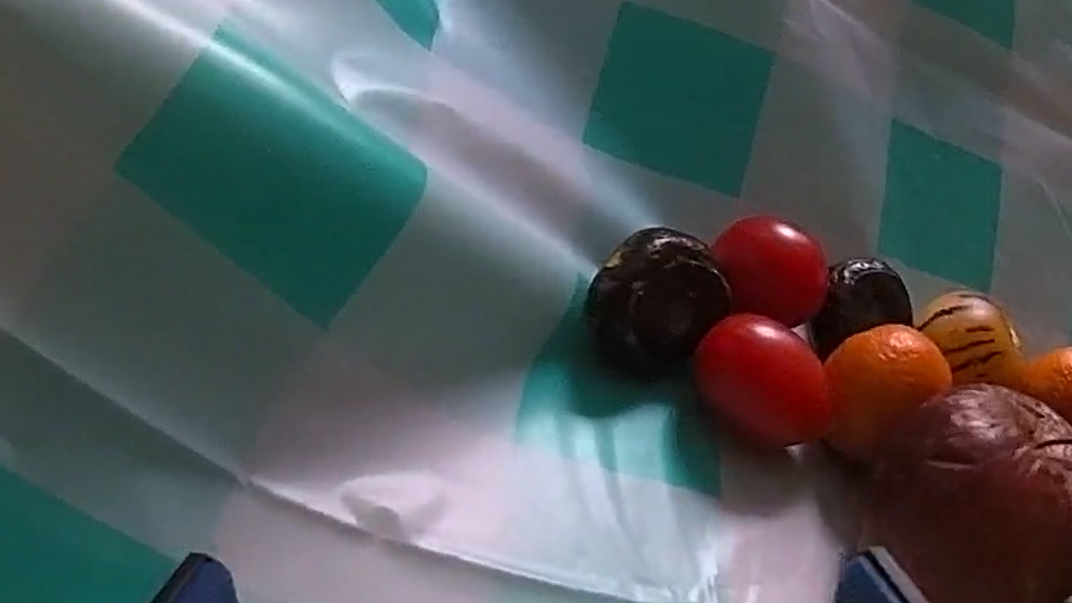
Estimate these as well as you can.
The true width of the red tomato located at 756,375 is 4.2 cm.
